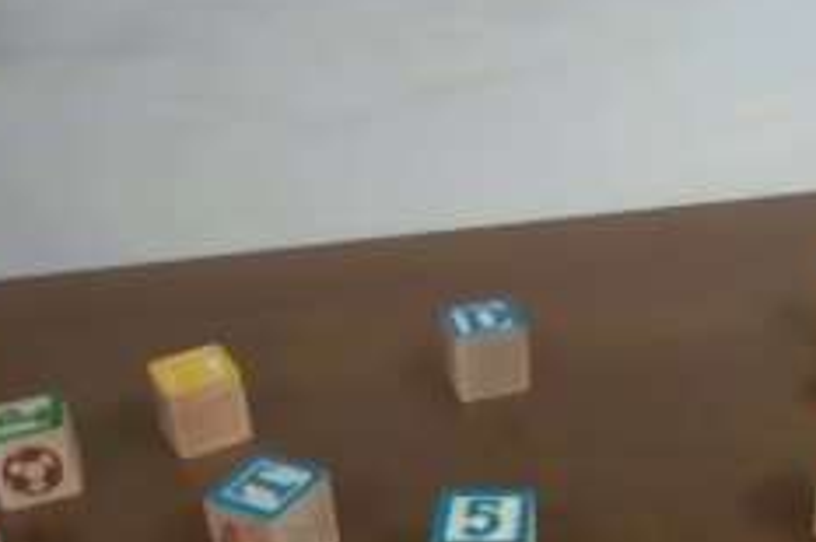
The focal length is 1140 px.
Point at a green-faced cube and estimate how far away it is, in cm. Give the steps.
Pixel: (33, 459)
Edge pixels: (17, 399), (42, 501)
Apparent size = sqrt((42 - 17)^2 + (501 - 399)^2) = 105 px
Physical size ≈ 3.9 cm
Depth = focal length * physical size / apparent size = 1140 * 3.9 / 105 = 42.3 cm
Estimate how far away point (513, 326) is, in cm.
46.4
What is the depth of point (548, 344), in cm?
51.1
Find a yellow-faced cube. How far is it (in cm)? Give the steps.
Pixel: (197, 375)
Edge pixels: (188, 354), (215, 448)
Apparent size = sqrt((215 - 188)^2 + (448 - 354)^2) = 98 px
Physical size ≈ 3.8 cm
Depth = focal length * physical size / apparent size = 1140 * 3.8 / 98 = 44.2 cm
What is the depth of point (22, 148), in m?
0.572
